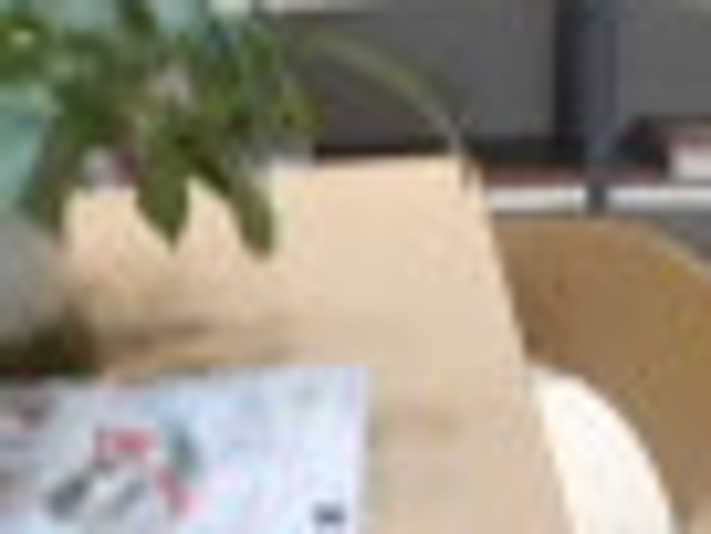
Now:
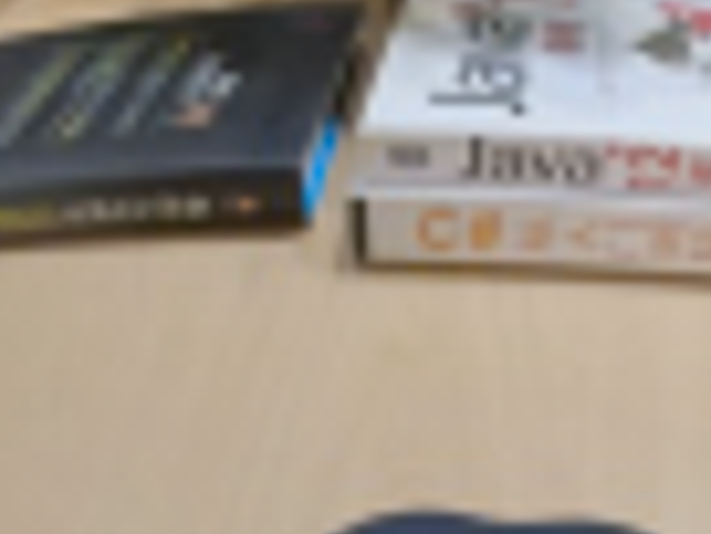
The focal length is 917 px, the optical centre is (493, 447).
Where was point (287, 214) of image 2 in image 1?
out of view
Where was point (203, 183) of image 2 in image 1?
out of view
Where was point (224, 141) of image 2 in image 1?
out of view
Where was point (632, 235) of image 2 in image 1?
out of view
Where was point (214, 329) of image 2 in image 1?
out of view
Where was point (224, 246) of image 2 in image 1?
out of view
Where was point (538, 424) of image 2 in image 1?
out of view
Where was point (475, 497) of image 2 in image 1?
out of view
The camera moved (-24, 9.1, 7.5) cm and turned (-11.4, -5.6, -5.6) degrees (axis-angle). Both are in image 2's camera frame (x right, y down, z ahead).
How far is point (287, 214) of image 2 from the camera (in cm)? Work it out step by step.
Match in image 1: out of view, so can't triangulate
Estimated depth ~ 34.6 cm
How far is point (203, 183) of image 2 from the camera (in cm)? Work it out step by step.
Match in image 1: out of view, so can't triangulate
Estimated depth ~ 33.6 cm
